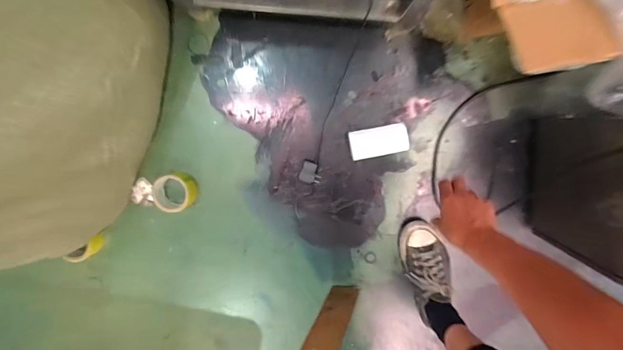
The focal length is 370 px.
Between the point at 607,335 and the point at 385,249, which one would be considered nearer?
the point at 607,335

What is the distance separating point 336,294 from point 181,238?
1.426ft

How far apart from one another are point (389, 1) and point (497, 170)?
18.07 inches

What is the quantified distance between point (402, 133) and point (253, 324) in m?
0.634

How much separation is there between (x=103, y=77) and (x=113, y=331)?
722 mm

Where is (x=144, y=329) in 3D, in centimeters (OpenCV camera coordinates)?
(-45.6, 42.3, 100.6)

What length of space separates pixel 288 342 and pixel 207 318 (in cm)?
22.9

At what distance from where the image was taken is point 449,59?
84.3 centimetres

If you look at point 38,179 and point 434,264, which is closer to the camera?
point 38,179

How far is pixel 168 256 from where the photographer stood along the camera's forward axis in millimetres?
982

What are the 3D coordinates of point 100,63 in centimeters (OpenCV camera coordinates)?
(-36.0, -19.2, 62.9)

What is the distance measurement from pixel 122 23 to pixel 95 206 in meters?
0.450

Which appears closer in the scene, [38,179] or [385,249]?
[38,179]

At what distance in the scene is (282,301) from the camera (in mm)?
987

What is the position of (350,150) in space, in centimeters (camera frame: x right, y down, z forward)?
(9.3, -5.8, 88.1)

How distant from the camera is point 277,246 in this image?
38.21 inches

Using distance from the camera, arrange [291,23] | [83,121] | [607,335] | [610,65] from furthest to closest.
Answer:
[291,23] > [83,121] > [610,65] > [607,335]

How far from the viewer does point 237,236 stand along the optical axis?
982mm

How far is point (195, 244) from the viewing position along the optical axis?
3.243 feet

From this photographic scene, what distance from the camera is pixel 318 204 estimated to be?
3.017ft

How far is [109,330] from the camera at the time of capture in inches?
39.57

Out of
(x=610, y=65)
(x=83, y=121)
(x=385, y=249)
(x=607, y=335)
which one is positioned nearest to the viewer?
(x=607, y=335)

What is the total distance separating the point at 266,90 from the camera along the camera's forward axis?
871 millimetres
